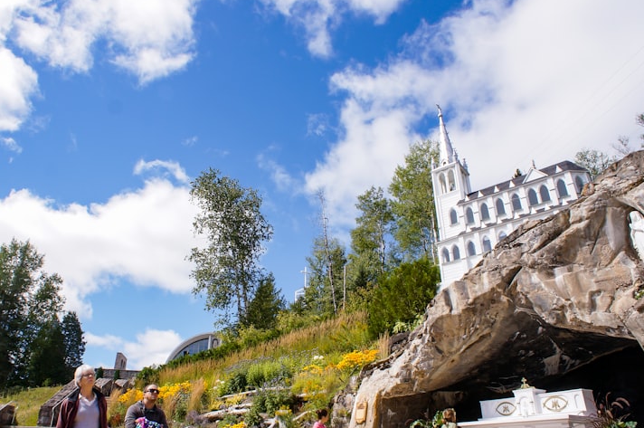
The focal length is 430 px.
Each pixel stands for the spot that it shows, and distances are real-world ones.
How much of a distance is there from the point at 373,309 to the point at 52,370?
4097cm

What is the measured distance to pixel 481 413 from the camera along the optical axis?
900 centimetres

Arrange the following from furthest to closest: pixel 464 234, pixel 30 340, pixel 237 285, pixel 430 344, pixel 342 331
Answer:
pixel 30 340 → pixel 464 234 → pixel 237 285 → pixel 342 331 → pixel 430 344

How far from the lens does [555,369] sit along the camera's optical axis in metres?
9.13

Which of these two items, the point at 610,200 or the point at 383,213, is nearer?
the point at 610,200

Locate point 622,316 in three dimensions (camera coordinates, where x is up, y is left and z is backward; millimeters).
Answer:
(-1390, -4018, -6056)

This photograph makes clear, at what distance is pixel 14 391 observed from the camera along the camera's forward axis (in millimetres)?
30174

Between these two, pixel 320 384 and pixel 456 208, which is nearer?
pixel 320 384

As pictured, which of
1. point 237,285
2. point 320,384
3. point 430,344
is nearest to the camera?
point 430,344

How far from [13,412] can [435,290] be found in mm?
18125

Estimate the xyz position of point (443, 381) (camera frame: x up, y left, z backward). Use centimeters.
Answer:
(-348, -250, -900)

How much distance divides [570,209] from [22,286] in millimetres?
45731

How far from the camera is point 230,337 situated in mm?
24265

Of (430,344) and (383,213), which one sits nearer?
(430,344)

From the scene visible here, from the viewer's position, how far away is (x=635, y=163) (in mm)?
6569

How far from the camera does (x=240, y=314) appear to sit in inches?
1067

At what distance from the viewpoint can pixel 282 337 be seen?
1845 cm

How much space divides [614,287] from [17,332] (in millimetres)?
46946

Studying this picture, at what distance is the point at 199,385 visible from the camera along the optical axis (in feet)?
47.2

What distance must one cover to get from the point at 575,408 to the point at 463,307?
2.27 m

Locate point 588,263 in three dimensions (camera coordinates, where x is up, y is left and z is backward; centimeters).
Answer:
(-76, -395, -674)

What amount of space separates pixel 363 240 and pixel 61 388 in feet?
77.8

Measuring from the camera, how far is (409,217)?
38.3m
